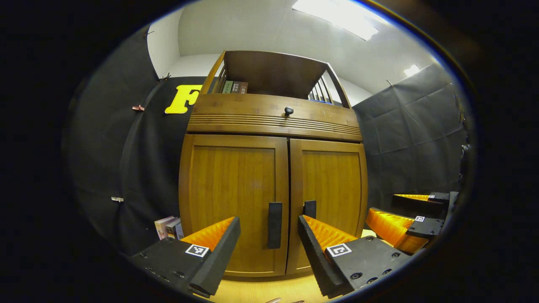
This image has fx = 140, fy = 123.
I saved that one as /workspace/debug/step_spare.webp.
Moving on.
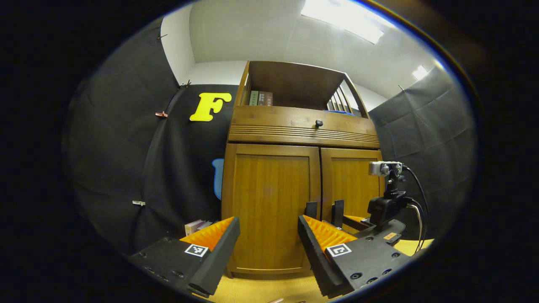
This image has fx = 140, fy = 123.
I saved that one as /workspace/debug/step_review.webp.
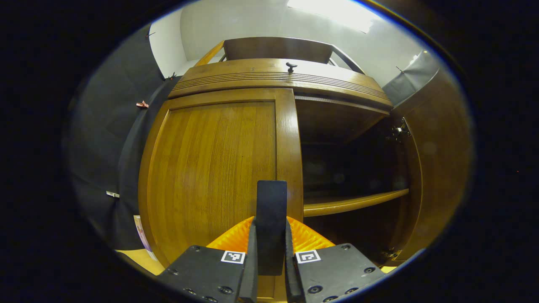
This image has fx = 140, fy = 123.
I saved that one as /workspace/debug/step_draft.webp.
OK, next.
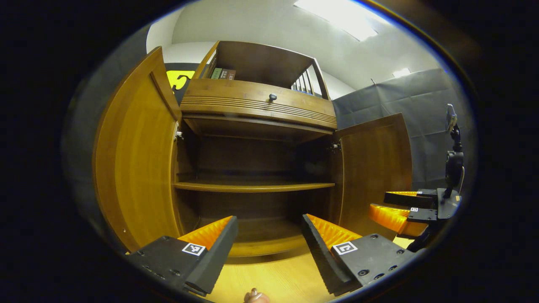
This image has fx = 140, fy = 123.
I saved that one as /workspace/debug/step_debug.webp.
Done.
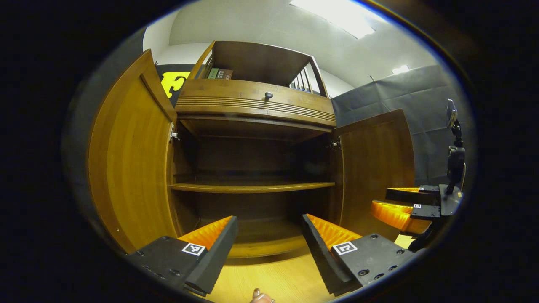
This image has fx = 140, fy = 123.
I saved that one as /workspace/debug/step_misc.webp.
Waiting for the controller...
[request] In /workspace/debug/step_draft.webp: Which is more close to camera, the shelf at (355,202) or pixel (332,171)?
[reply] shelf at (355,202)
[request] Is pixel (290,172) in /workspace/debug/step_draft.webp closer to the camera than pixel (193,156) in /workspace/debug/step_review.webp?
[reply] yes
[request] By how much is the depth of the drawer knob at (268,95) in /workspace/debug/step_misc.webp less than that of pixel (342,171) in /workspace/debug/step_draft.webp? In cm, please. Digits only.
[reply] 14.1
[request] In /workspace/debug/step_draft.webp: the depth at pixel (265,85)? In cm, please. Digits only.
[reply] 22.8
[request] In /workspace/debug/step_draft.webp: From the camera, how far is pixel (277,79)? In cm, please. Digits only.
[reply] 23.6
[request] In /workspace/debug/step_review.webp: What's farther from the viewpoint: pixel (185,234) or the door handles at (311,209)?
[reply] pixel (185,234)
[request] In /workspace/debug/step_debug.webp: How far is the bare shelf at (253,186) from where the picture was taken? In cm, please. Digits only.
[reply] 38.1
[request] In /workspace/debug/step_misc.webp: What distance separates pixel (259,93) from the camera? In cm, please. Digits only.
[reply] 40.5
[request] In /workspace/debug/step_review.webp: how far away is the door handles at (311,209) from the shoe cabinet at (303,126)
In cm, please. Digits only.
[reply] 29.0
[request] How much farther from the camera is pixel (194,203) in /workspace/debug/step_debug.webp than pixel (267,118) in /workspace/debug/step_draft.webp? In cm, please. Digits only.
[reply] 33.4
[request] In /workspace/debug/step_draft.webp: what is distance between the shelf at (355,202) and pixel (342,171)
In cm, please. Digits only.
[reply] 40.2
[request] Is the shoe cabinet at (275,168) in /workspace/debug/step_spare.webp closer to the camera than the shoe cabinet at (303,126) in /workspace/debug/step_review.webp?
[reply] yes
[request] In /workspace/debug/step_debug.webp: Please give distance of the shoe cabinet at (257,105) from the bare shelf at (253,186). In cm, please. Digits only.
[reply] 28.4
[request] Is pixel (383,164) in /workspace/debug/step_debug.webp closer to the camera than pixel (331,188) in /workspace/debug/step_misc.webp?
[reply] yes
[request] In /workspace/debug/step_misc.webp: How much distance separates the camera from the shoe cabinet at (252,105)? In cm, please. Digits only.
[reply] 39.1
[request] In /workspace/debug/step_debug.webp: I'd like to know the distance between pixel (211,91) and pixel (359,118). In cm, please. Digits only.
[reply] 127.4
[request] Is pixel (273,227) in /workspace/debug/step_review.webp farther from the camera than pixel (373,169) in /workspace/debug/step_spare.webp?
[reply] no
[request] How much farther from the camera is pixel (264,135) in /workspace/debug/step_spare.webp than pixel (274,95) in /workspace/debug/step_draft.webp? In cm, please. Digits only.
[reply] 14.7
